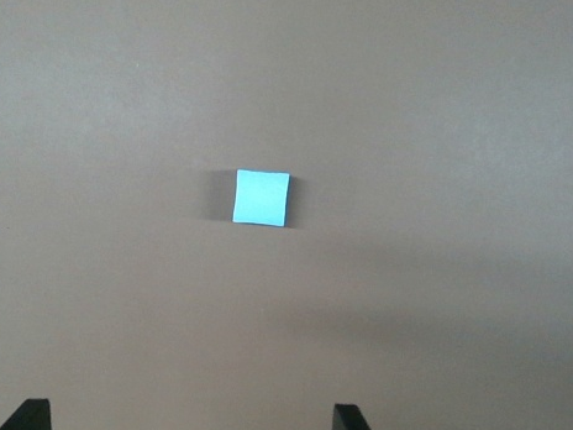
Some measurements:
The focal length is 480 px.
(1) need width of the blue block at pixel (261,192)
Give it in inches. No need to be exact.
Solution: 2 in
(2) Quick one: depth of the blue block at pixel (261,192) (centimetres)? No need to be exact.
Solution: 55 cm
